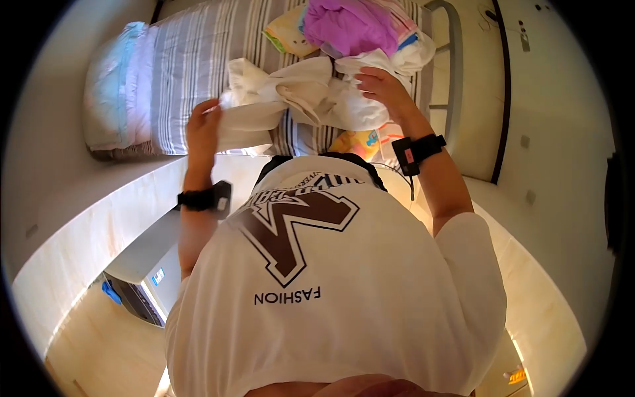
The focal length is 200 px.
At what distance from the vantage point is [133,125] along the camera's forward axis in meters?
0.645

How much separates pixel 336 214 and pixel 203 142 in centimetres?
24.3

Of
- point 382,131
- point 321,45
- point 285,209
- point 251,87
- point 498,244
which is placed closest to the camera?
point 285,209

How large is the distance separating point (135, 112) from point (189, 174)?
0.819 metres

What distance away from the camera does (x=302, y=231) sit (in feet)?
0.704

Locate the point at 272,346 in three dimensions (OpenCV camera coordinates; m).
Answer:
(-0.033, 0.120, 0.140)

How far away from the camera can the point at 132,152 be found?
0.745 meters

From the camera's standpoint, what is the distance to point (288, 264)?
0.197 m

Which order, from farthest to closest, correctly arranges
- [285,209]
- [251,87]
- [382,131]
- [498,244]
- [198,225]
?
[382,131]
[251,87]
[498,244]
[198,225]
[285,209]

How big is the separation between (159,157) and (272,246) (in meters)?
1.021

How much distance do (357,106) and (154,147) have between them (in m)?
0.975

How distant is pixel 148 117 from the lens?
0.679m

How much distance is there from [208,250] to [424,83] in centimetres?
87.9

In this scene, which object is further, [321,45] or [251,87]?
[251,87]

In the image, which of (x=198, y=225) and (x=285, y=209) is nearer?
(x=285, y=209)

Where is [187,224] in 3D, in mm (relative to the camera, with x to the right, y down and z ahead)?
(-218, 32, 306)

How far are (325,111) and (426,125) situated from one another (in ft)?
1.528

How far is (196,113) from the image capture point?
278mm

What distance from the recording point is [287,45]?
57.6cm

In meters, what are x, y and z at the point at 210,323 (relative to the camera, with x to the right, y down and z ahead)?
(-0.104, 0.121, 0.163)

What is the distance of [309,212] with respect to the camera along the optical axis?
0.747ft

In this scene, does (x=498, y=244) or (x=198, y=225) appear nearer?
(x=198, y=225)

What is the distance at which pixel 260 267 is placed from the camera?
197 millimetres
